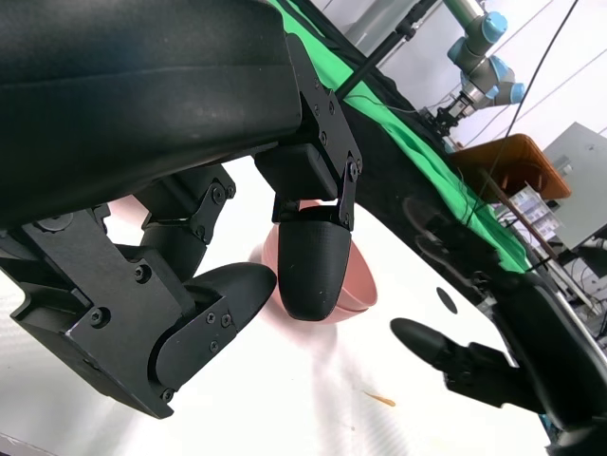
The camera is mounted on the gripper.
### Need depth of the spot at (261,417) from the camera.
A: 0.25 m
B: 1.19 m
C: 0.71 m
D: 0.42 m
A

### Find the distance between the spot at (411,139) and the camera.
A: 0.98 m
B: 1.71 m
A

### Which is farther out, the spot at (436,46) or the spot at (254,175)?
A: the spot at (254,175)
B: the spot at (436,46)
B

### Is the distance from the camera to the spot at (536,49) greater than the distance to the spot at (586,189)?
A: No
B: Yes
B

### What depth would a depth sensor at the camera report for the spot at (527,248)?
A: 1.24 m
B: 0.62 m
A

